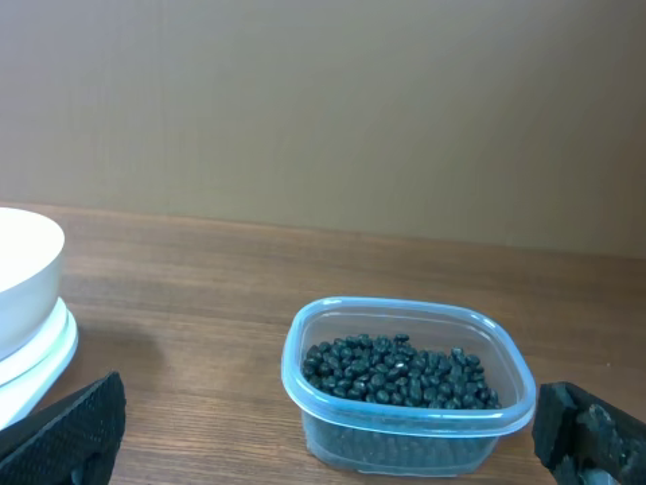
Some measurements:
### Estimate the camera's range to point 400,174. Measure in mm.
Approx. 601 millimetres

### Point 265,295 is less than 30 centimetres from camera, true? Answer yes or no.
No

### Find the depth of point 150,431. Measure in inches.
Approx. 12.0 inches

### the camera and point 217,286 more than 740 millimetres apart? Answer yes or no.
No

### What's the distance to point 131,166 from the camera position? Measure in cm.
Approx. 61.1 centimetres

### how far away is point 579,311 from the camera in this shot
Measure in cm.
Approx. 48.8 centimetres

